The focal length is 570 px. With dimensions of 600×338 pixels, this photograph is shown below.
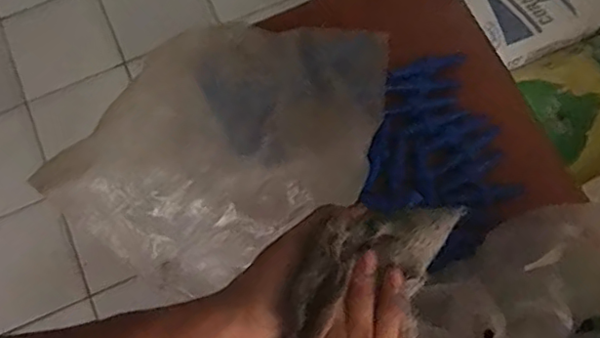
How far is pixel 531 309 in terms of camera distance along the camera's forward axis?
1.803 feet

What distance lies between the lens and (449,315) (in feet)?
2.090

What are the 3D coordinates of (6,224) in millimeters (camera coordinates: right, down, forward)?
(-764, 143, 1476)

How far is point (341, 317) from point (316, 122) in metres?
0.389

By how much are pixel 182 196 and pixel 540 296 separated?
0.363m

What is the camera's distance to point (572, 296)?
66.6 cm

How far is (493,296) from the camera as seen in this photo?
1.976 ft

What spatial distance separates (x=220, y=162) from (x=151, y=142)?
2.95 inches

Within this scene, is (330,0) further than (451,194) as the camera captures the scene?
Yes

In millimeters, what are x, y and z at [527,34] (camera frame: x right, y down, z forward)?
(505, -298, 1291)

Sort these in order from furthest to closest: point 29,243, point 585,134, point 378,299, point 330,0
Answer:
point 29,243, point 585,134, point 330,0, point 378,299

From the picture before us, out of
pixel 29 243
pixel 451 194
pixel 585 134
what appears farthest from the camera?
pixel 29 243

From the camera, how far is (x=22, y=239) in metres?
1.491

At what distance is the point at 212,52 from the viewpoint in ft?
2.132

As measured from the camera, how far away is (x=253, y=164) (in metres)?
0.632

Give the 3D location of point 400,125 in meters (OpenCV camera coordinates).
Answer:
(0.141, -0.061, 0.810)

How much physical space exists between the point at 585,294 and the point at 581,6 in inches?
34.74

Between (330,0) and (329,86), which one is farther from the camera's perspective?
(330,0)

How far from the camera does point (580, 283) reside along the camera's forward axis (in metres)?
0.666

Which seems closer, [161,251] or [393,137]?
[161,251]

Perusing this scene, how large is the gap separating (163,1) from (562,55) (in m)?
1.229

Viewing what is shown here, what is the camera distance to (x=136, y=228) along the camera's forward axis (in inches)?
23.14

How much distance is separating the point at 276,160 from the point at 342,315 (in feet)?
1.061
